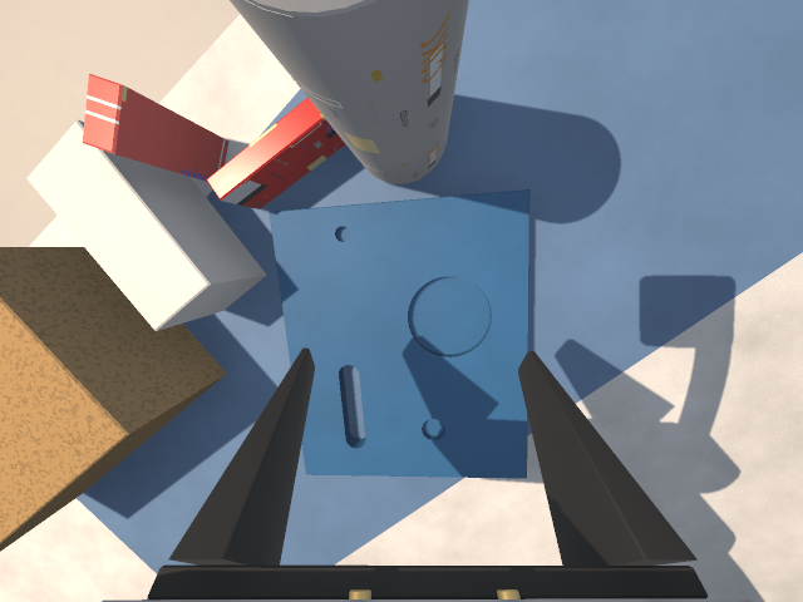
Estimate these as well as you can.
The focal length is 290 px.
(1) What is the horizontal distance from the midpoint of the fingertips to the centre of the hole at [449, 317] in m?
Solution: 0.017 meters
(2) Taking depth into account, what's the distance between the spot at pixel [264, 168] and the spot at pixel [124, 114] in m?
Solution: 0.053 meters
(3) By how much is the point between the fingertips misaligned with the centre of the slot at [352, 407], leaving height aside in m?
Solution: 0.072 meters
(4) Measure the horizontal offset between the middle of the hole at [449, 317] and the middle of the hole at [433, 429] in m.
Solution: 0.075 meters
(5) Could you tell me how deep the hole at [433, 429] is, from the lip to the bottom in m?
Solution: 0.004 meters
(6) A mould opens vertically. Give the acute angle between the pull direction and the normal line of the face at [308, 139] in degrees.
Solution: 89°
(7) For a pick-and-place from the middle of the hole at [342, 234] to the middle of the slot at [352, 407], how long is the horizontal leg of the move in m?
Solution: 0.112 meters
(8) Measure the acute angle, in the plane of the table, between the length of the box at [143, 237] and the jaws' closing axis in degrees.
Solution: 52°
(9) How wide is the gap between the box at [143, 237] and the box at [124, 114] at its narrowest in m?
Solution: 0.004 meters
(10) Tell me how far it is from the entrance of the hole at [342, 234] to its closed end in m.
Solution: 0.004 meters
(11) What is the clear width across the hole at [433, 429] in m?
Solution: 0.015 meters
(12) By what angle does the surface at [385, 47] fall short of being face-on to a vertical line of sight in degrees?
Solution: 90°
